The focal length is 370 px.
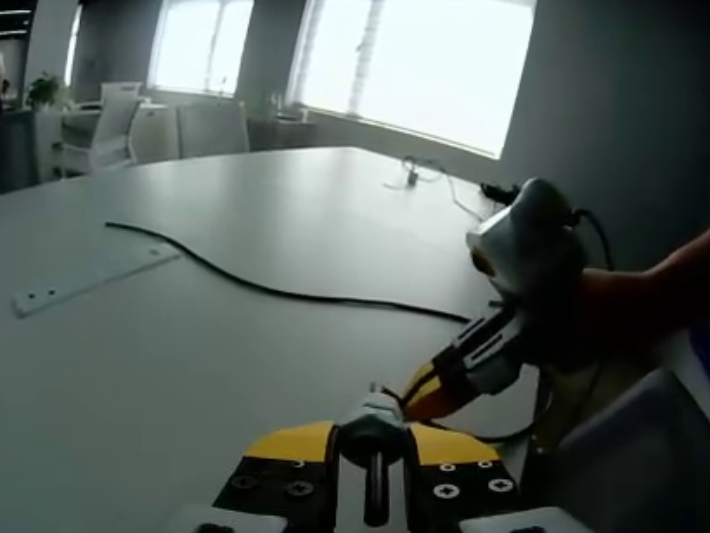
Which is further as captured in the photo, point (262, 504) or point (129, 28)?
point (129, 28)

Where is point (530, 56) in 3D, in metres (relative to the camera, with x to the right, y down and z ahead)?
(1.098, -1.333, 1.845)

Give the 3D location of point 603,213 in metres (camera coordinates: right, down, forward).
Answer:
(1.536, -0.326, 1.879)

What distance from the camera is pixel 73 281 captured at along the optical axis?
425mm

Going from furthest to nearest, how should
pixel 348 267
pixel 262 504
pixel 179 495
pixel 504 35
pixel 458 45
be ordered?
pixel 458 45 > pixel 504 35 > pixel 348 267 > pixel 179 495 > pixel 262 504

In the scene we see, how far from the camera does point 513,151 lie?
6.891 ft

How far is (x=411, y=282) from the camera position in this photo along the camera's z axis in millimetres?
646

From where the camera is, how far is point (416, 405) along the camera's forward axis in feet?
0.866

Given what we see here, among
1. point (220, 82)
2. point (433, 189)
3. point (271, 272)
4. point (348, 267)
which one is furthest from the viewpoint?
point (220, 82)

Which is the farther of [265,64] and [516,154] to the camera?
[265,64]

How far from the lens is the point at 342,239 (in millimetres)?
765

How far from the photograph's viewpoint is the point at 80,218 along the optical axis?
0.601 metres

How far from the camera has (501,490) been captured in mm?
67

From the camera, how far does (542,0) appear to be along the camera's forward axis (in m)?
1.663

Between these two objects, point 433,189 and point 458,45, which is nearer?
point 433,189

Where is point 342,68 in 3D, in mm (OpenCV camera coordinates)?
(-119, -1610, 2672)

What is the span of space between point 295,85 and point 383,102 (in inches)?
35.10

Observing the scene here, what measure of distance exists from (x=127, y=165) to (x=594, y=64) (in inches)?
127.31

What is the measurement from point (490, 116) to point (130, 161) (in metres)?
2.609

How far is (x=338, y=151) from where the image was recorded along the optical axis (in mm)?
1889

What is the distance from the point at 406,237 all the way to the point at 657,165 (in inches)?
76.14

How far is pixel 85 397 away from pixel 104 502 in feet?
0.397

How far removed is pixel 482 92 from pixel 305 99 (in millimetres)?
1518
